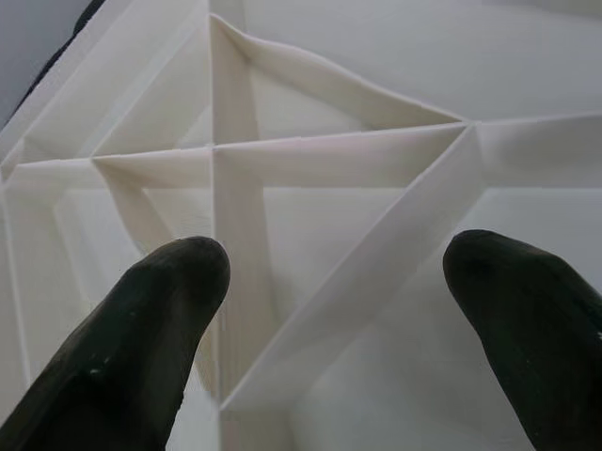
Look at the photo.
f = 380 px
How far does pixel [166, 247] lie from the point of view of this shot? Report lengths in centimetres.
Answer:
9.0 cm
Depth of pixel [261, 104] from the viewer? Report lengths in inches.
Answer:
7.2 in
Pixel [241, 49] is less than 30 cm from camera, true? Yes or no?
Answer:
yes
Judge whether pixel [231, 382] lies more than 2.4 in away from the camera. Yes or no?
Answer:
yes
